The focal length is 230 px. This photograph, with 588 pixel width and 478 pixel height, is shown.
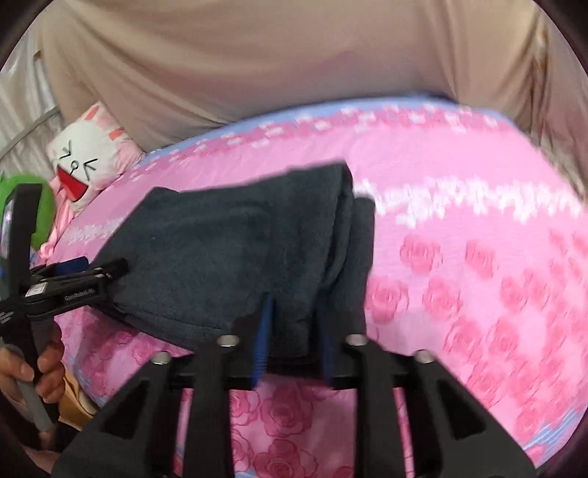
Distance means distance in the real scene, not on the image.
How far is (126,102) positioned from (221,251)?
741 millimetres

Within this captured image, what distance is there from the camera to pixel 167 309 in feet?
0.539

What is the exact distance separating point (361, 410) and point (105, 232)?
0.495 metres

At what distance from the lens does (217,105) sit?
501 mm

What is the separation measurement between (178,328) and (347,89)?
515 millimetres

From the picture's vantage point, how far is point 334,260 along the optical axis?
151 millimetres

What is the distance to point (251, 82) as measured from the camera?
1.371ft

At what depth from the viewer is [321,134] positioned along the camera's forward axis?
0.358 m

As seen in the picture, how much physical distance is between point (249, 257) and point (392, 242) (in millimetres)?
115

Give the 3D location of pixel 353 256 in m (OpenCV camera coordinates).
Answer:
(0.045, 0.011, 0.163)

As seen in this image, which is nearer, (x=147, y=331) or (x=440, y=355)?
(x=440, y=355)

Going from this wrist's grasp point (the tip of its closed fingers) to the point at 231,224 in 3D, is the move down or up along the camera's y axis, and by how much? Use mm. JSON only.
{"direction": "up", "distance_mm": 51}

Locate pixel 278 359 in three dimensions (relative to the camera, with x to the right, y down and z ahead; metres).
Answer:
(-0.008, 0.069, 0.119)

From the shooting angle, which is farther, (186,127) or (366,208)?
(186,127)

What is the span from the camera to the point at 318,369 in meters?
0.114

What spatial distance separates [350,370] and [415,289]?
0.096 meters

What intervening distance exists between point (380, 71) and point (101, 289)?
58.0cm

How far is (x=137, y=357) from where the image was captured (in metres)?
0.147

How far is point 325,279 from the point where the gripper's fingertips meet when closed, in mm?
26

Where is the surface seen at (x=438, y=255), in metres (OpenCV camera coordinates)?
(0.113, 0.012, 0.149)

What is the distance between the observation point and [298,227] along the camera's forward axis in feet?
0.547

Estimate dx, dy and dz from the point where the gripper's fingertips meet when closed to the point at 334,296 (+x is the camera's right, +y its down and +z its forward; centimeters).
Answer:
(2.7, 0.0, 1.3)

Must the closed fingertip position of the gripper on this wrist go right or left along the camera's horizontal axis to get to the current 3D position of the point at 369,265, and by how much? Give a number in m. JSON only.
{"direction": "right", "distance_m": 0.055}

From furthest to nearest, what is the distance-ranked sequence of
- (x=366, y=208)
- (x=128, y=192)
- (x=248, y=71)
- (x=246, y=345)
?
(x=128, y=192), (x=248, y=71), (x=366, y=208), (x=246, y=345)

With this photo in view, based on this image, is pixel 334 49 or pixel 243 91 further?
pixel 243 91

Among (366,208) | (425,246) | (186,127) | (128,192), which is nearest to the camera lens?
(425,246)

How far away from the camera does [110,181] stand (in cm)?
61.8
